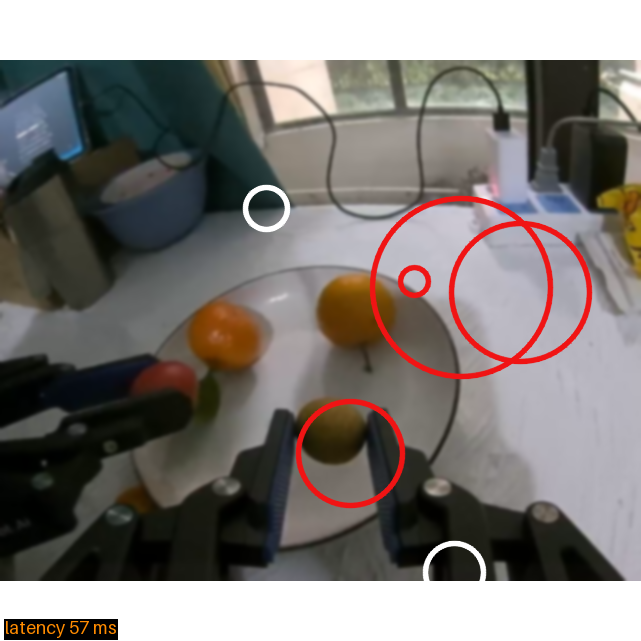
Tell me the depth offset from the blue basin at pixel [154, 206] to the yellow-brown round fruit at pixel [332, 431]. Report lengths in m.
-0.220m
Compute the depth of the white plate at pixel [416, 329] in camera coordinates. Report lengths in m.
0.186m
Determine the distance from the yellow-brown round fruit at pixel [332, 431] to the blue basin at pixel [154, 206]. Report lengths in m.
0.322m
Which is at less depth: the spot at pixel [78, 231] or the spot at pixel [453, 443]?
the spot at pixel [453, 443]
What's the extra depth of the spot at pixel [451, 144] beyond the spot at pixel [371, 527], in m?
1.343m
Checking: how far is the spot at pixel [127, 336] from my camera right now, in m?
0.282m
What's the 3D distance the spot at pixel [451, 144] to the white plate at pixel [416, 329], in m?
1.645m
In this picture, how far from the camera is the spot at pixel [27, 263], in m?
0.295m
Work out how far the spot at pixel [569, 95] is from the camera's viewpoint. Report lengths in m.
0.232m
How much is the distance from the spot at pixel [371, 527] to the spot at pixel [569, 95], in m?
0.388m
